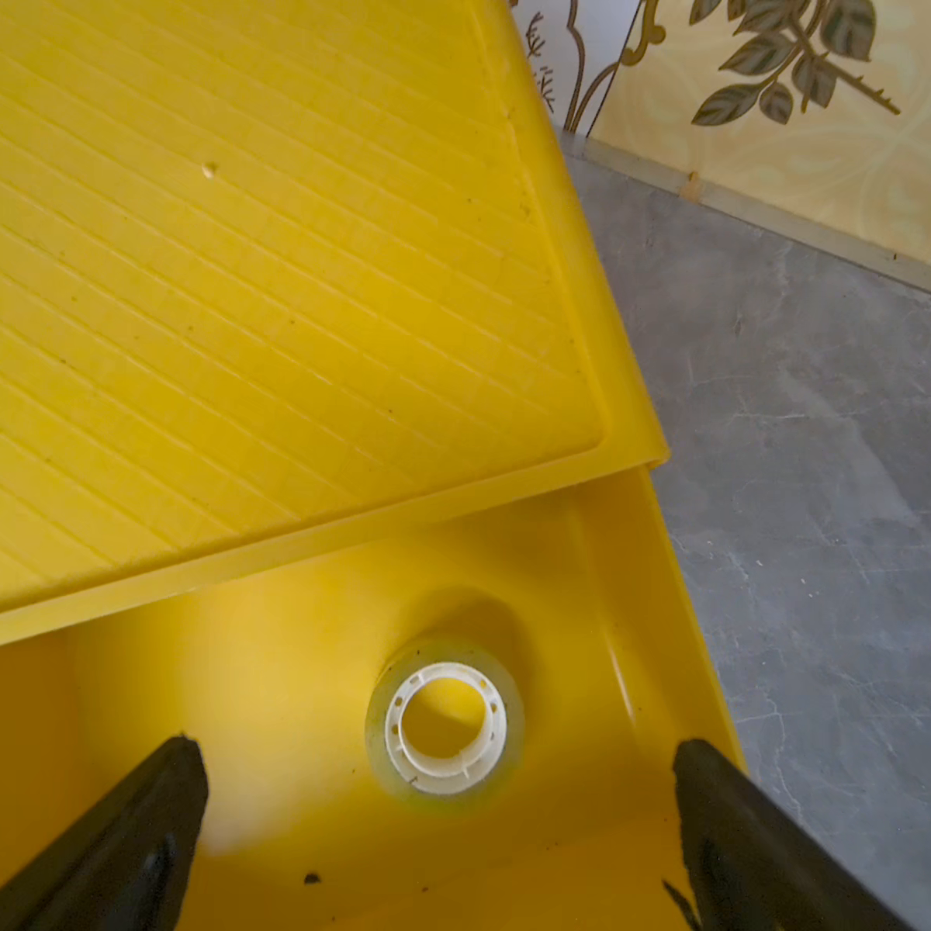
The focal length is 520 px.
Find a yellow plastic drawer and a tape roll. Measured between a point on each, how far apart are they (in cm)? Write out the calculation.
Yellow plastic drawer: at (234, 331), depth ≈ 12.3 cm
Tape roll: at (441, 780), depth ≈ 15.4 cm
Difference across the image ≈ 12.6 cm
Depth difference = 15.4 - 12.3 = 3.1 cm
Distance = √(difference across the image² + depth difference²) = √(12.6² + 3.1²) = 13.0 cm
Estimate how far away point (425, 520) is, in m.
0.112
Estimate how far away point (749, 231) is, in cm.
38.9
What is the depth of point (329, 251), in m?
0.128
